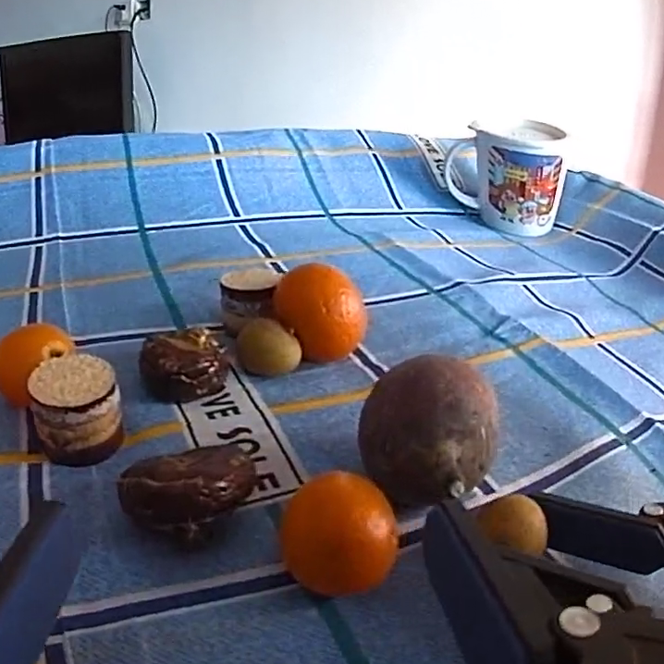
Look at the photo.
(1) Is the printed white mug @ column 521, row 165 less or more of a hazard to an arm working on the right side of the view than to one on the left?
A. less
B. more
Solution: B
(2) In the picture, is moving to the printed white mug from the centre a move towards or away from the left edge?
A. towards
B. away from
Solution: B
